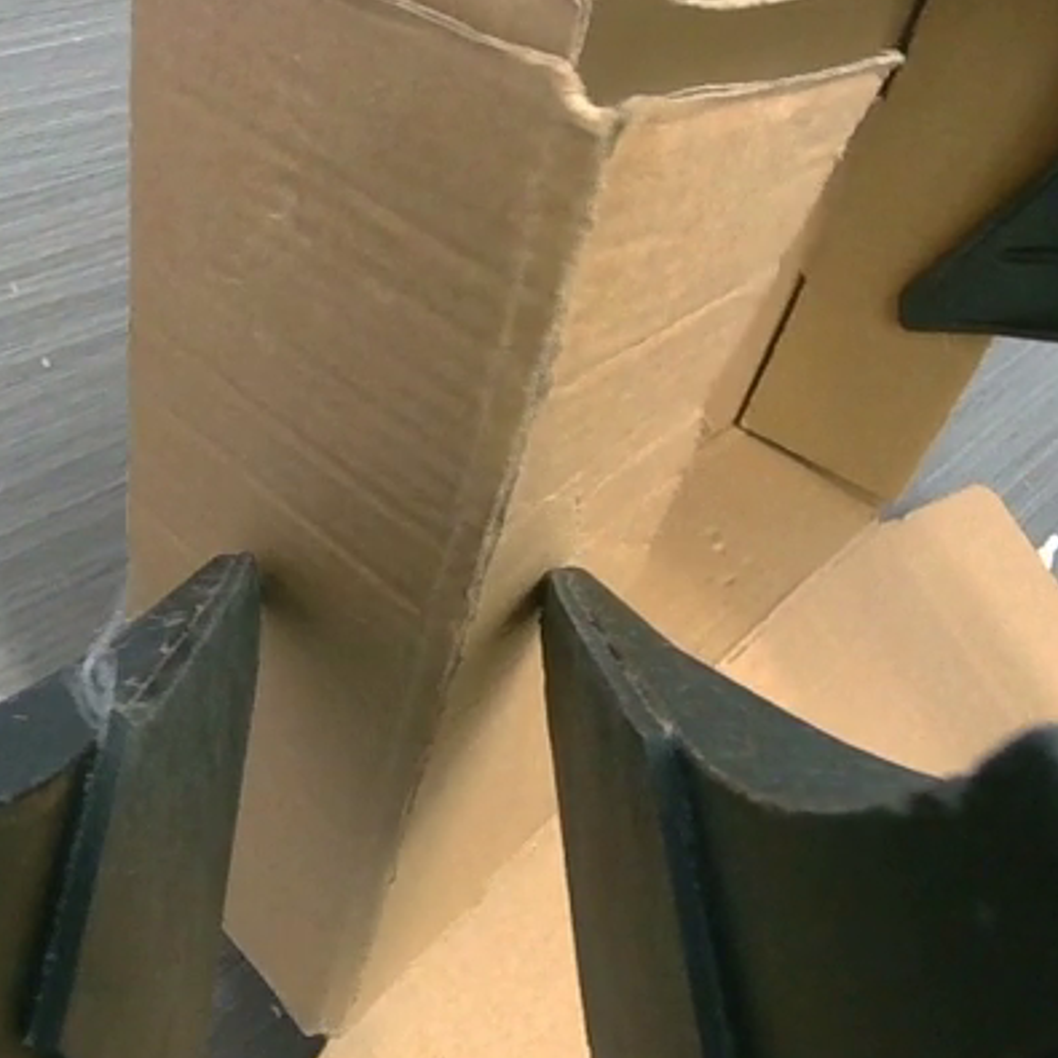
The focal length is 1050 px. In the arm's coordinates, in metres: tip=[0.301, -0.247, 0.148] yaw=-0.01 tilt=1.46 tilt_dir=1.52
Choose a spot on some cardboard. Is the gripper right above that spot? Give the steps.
Cardboard: at (545, 183)
Spot straight below the gripper: (390, 573)
Gap right in the picture ≈ -0.009 m (measured in the arm's xy plane; from this camera angle, the point appears right of the landing spot)
Gap up in the picture ≈ 0.008 m
Picture right, in the arm's axes = (cos(yaw), sin(yaw)) = (cos(-0.01), sin(-0.01)) = (1.000, -0.010)
Picture up, in the arm's axes = (-sin(yaw), cos(yaw)) = (0.010, 1.000)
Move = gap right × picture right + gap up × picture up = -0.009 × (1.000, -0.010) + 0.008 × (0.010, 1.000) = (-0.009, 0.008) m
Target = tip + move = (0.301, -0.247) + (-0.009, 0.008) = (0.292, -0.239) m
Length of the move = √((-0.009)² + 0.008²) = 0.012 m
Lined up (within 0.02 m)? 0.012 < 0.02, so yes
